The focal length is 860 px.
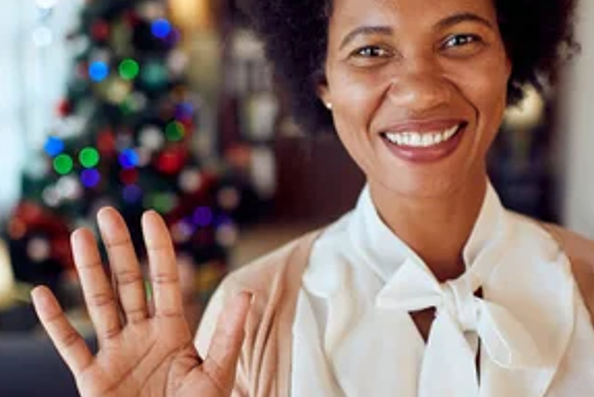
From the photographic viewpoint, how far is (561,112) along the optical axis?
236 inches

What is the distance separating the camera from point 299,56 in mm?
1029

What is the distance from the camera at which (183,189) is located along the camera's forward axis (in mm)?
4360

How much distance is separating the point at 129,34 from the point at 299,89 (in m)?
3.42

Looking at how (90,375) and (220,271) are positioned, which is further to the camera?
(220,271)

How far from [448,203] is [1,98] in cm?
350

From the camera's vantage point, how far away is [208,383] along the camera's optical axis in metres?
0.75

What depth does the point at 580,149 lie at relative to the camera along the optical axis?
5.69 metres

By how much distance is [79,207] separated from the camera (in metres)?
4.03

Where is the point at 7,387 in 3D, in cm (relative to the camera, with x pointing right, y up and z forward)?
(-77, -50, 222)

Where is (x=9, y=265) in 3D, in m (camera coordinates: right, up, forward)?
(-1.24, -0.29, 3.64)

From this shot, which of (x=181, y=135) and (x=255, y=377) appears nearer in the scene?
(x=255, y=377)

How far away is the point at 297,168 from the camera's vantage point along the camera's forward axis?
598 centimetres

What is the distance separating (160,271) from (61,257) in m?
3.43

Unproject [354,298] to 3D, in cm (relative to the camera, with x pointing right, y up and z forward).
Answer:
(6, -10, 88)

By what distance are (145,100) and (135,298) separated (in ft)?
11.9

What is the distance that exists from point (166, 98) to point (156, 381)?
146 inches

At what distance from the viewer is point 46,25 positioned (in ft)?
14.2

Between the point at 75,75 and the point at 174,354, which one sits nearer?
the point at 174,354

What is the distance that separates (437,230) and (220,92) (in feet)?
16.9

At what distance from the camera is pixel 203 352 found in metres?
0.83
